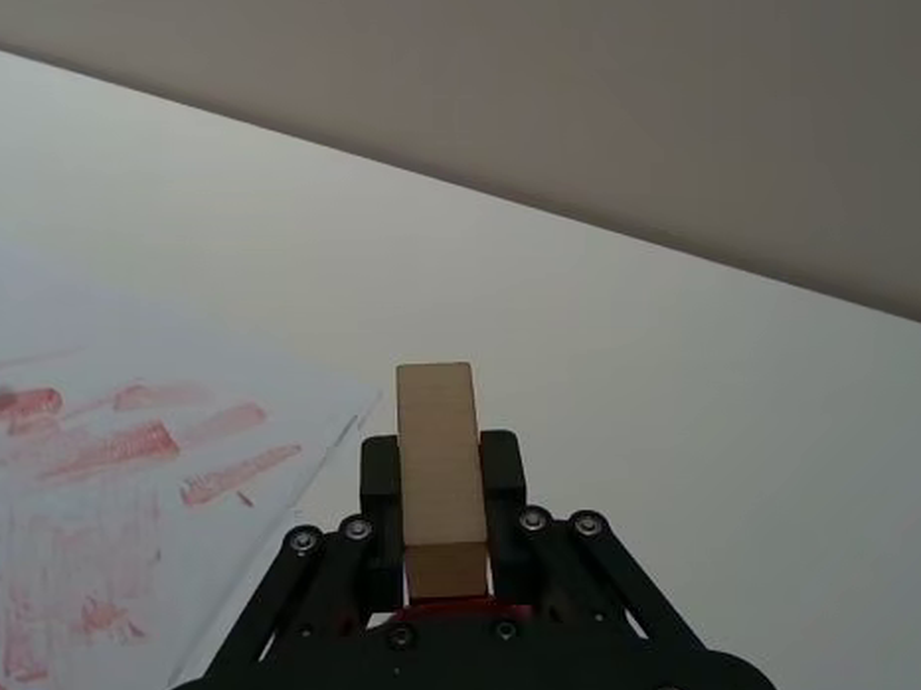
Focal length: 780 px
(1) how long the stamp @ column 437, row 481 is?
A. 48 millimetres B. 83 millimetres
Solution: A
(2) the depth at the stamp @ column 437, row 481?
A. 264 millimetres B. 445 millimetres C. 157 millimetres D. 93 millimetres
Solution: C
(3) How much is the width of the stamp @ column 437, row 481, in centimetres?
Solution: 1.7 centimetres.
